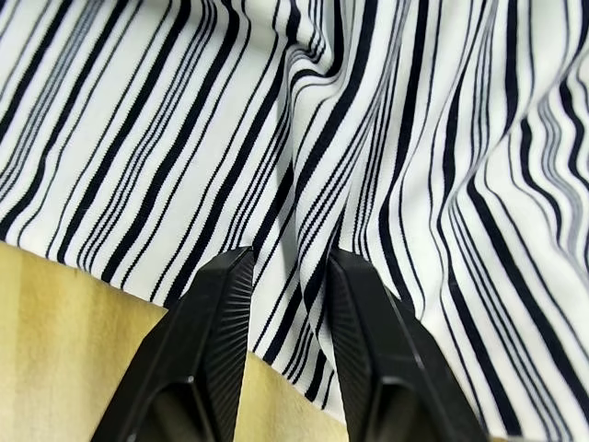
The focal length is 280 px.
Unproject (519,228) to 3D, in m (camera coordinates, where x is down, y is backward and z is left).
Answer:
(-0.003, -0.112, -0.090)

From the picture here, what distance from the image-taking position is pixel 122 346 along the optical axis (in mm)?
128

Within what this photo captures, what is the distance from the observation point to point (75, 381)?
0.13 m

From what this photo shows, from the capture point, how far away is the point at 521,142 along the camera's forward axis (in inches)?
4.47

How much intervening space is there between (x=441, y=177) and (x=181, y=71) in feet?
0.38

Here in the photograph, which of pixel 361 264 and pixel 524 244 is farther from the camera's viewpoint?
pixel 524 244

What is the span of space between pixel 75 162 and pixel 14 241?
4.7cm

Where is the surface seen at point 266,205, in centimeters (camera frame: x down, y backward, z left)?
(-1.3, -11.5, 1.2)

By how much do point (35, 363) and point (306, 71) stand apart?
0.18 metres

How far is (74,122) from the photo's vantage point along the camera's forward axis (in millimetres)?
120

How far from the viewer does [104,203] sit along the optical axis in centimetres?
12.3

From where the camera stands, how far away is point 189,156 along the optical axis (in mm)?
120

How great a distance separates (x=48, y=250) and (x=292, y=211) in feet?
0.37

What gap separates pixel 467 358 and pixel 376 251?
58mm

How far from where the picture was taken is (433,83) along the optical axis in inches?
3.97

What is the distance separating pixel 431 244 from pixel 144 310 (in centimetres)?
12.7

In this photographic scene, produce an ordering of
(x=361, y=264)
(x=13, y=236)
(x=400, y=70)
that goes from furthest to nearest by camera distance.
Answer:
(x=13, y=236) > (x=400, y=70) > (x=361, y=264)

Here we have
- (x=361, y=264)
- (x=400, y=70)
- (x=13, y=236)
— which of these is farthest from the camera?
(x=13, y=236)

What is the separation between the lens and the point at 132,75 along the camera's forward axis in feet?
0.39

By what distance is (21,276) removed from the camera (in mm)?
127

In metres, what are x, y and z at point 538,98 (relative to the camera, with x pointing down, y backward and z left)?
(-0.054, -0.108, -0.095)

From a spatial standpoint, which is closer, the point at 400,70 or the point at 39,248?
the point at 400,70
